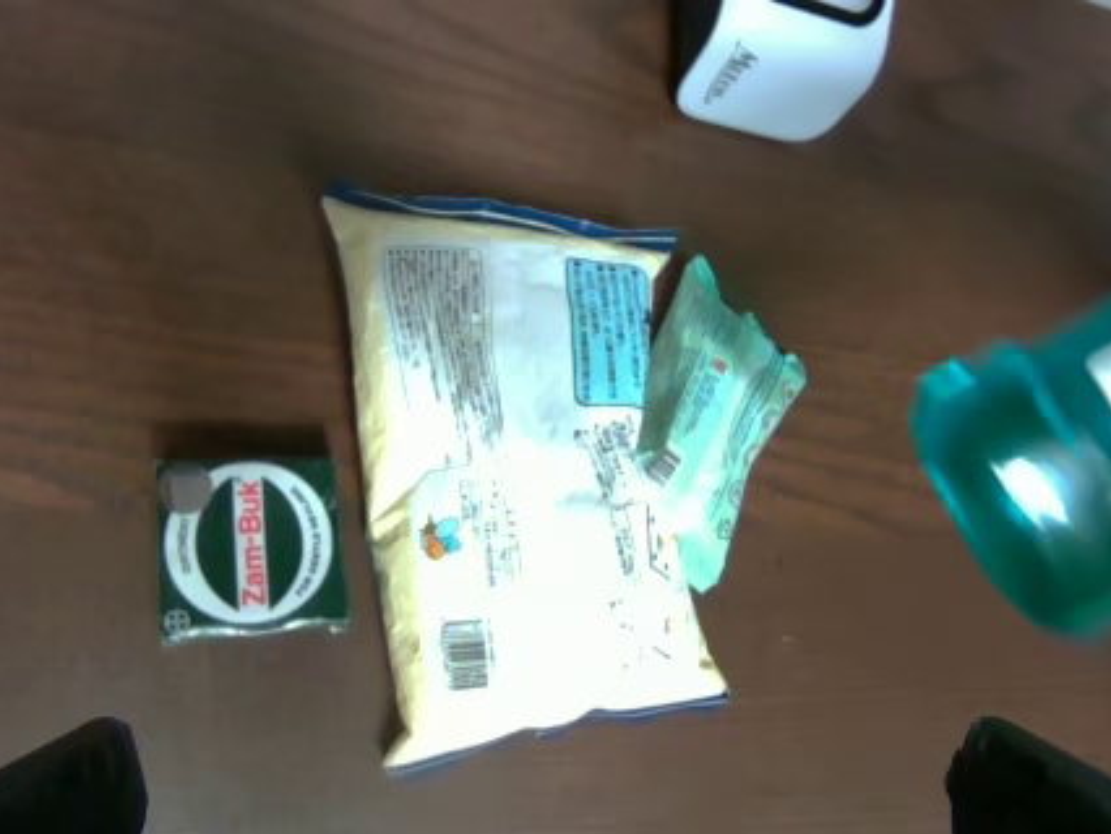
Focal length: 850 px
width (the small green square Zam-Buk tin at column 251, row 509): 59 mm.
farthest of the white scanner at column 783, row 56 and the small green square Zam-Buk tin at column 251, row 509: The white scanner.
